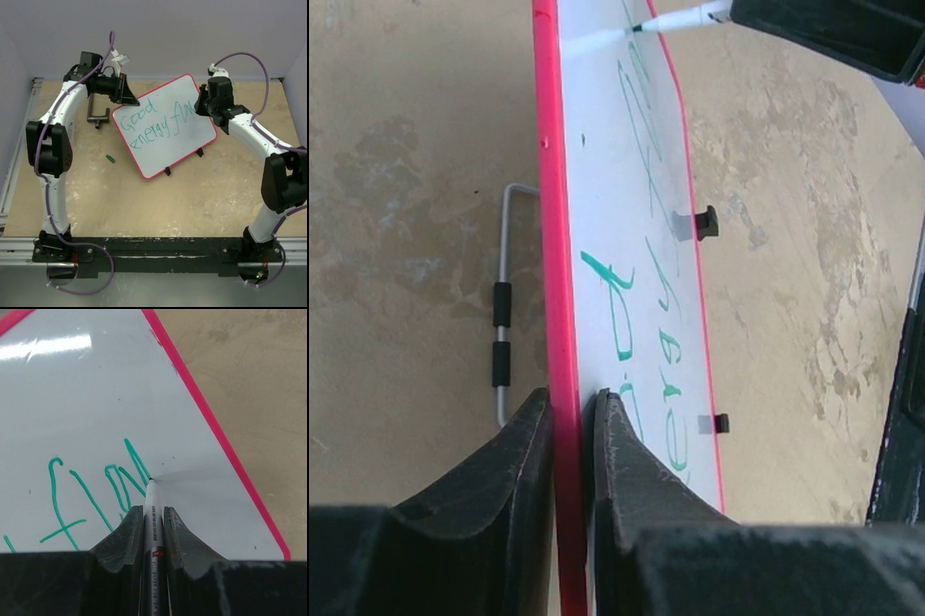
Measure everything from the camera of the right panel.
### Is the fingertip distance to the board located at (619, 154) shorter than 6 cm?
No.

